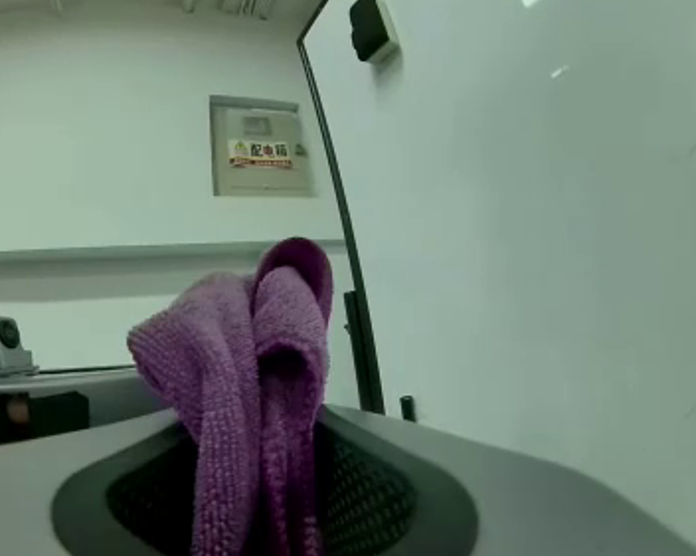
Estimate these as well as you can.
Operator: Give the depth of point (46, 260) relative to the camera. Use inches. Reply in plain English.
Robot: Point (46, 260) is at a depth of 30.1 inches.
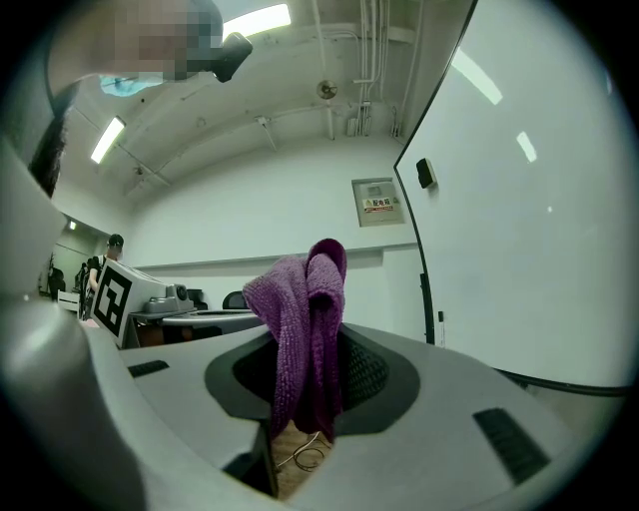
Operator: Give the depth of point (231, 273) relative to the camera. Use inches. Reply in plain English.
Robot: Point (231, 273) is at a depth of 61.0 inches.
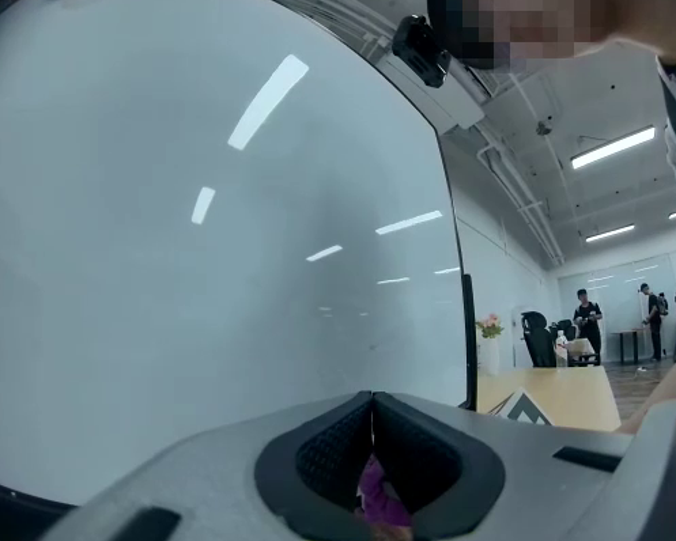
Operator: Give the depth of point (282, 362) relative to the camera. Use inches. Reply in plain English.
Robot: Point (282, 362) is at a depth of 7.0 inches.
